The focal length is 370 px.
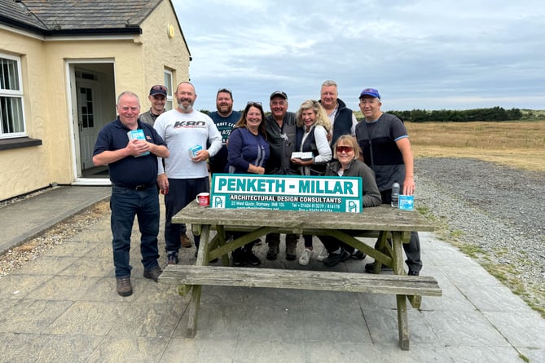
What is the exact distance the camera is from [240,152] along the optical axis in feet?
13.3

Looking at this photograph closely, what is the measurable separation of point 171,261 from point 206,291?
78cm

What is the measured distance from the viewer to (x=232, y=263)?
179 inches

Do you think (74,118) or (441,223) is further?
(74,118)

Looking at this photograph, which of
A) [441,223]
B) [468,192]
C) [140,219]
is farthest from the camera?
[468,192]

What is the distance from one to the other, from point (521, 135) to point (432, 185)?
93.5ft

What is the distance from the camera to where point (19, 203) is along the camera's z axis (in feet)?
23.0

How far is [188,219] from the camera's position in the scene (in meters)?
3.12

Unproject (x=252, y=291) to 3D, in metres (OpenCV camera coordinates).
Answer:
(-0.20, 1.13, 3.83)

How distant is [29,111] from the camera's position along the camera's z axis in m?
7.79

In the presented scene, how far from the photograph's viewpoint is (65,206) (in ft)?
22.4

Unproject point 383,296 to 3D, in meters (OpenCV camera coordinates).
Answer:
(1.12, 1.17, 3.78)

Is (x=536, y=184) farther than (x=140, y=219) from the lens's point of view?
Yes

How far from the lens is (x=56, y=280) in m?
4.01

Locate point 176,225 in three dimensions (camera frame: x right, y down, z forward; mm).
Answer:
(-1143, 523, 4426)

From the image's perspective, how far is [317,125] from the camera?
411cm

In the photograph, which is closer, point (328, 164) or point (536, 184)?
point (328, 164)

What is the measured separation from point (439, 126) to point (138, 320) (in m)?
53.1

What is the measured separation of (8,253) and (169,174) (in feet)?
8.02

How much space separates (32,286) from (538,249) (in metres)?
6.53

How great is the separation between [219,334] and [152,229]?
1454mm

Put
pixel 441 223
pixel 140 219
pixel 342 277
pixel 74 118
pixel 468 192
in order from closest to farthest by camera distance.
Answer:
pixel 342 277 < pixel 140 219 < pixel 441 223 < pixel 74 118 < pixel 468 192

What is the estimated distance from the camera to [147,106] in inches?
330
